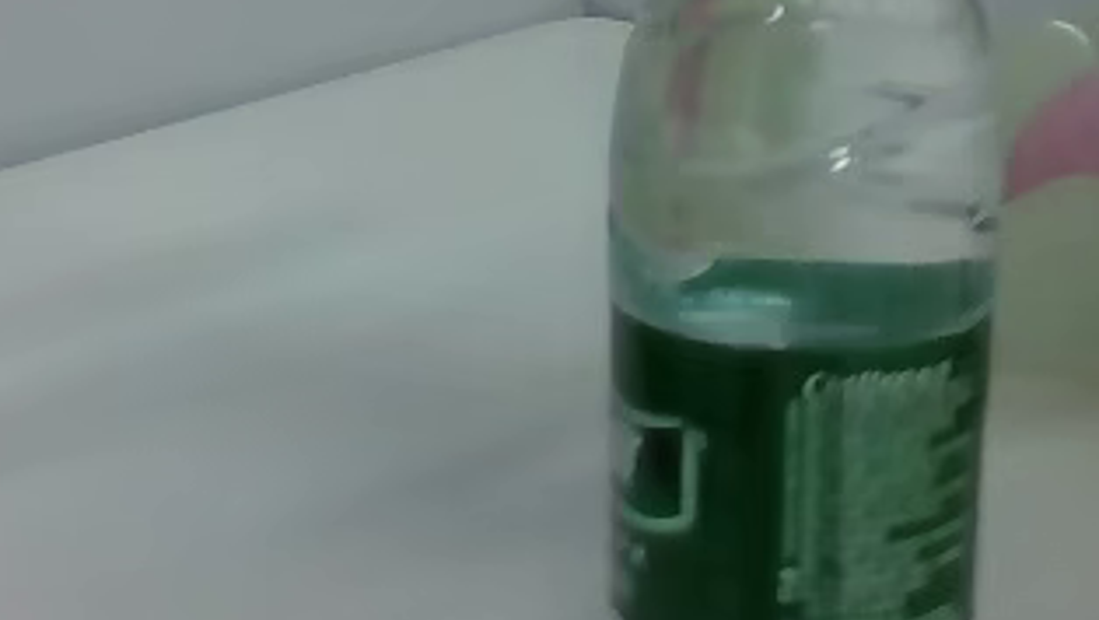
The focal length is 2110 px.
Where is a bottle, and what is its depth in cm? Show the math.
Position in the image: (803, 117)
Opposite edges: (613, 247), (991, 261)
Apparent span = √((991 - 613)² + (261 - 247)²) = 378 px
Actual span ≈ 5.7 cm
Distance from the camera = focal length · actual span / apparent span = 2110 · 5.7 / 378 = 31.8 cm
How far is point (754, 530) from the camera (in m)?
0.33
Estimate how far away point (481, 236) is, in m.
0.70
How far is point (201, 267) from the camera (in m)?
0.71
